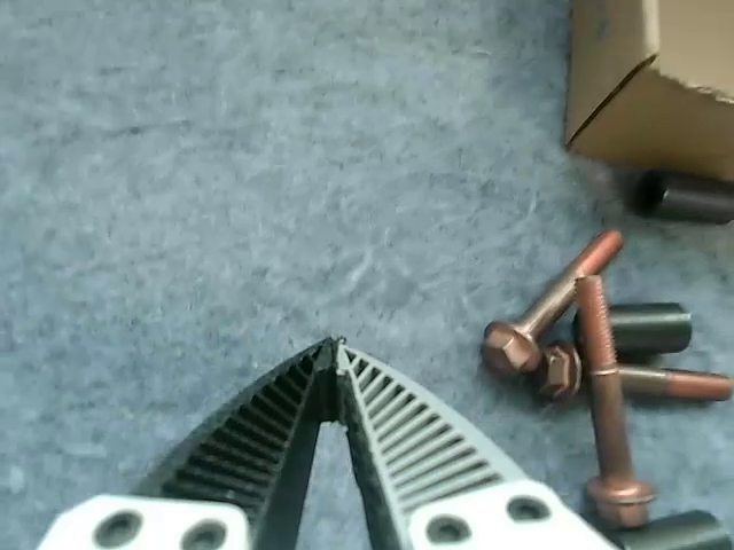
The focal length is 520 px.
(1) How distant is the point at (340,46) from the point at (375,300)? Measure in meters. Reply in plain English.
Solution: approx 0.111 meters
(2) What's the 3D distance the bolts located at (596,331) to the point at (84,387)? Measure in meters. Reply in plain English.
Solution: Around 0.156 meters.
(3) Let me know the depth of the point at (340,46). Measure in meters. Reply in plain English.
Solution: Roughly 0.214 meters.
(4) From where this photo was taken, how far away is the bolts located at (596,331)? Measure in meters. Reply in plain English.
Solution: It's roughly 0.162 meters from the lens.
